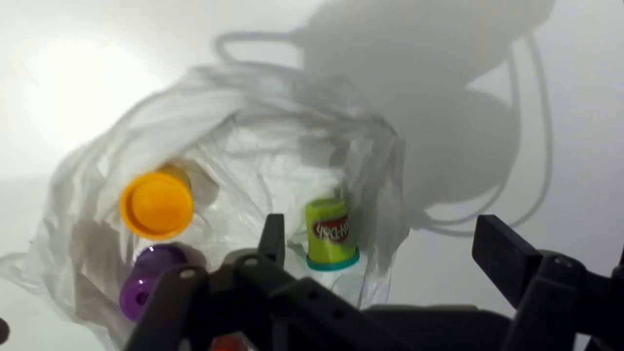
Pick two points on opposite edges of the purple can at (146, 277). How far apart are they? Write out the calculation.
Actual size ≈ 6.6 cm
Edge pixels: (120, 309), (174, 245)
Size in the image = √((174 − 120)² + (309 − 245)²) = 84 px
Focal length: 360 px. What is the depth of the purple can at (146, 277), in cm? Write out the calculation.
Distance from the camera = focal length × actual size ÷ size in the image = 360 × 6.6 ÷ 84 = 28.3 cm
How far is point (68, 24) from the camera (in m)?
0.262
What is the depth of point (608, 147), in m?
0.408
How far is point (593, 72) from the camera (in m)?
0.374
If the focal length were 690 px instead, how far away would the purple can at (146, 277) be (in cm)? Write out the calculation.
Distance from the camera = focal length × actual size ÷ size in the image = 690 × 6.6 ÷ 84 = 54.2 cm
